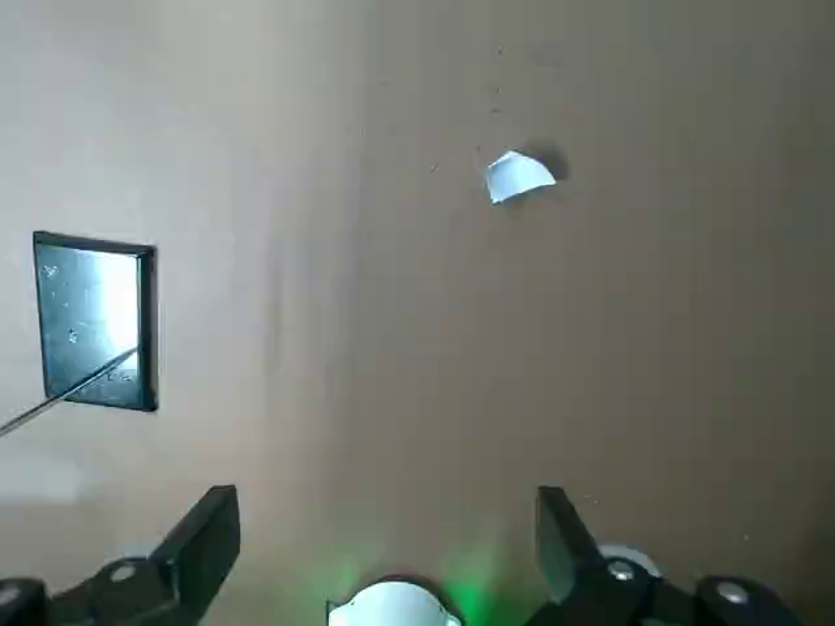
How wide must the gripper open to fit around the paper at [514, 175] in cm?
6.0 cm
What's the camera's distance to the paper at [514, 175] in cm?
53.8 cm
